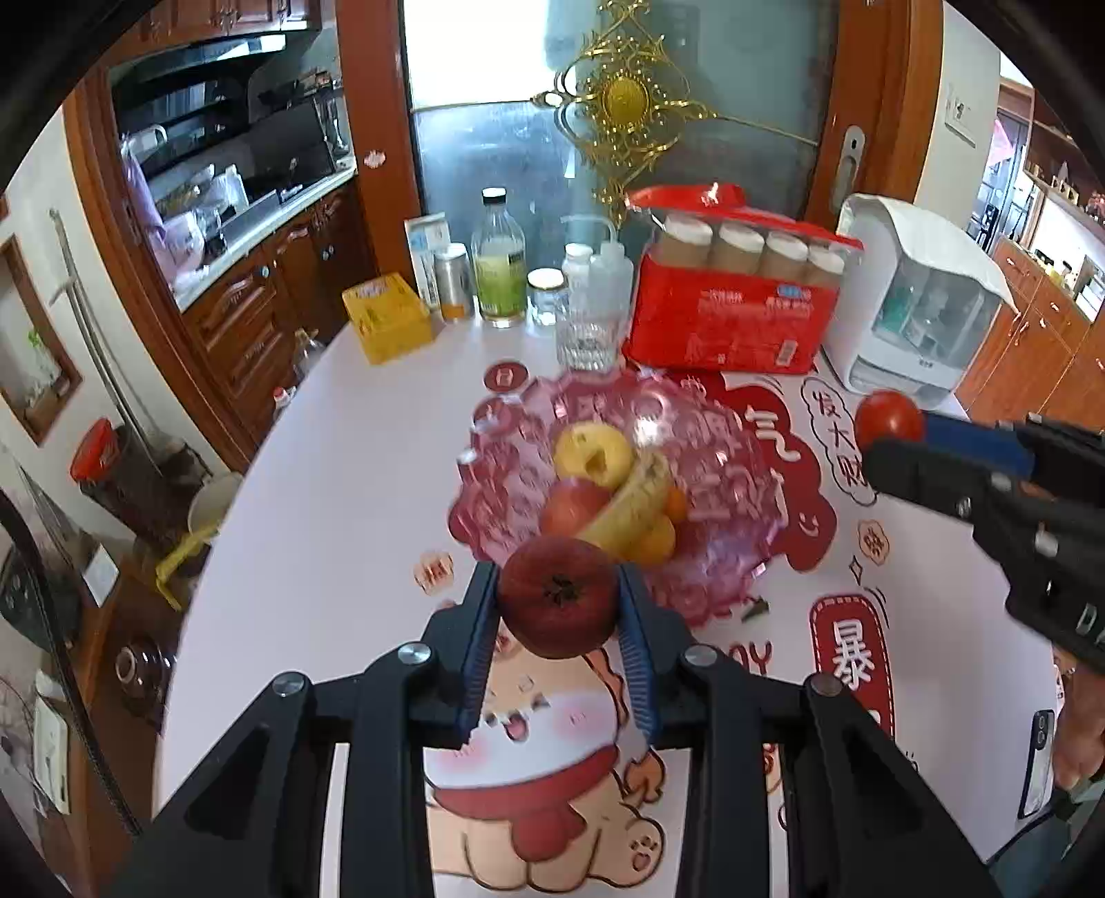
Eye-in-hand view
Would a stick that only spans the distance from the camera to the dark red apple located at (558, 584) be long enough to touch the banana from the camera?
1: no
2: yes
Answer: 1
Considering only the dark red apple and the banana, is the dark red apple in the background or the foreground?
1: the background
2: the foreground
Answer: 2
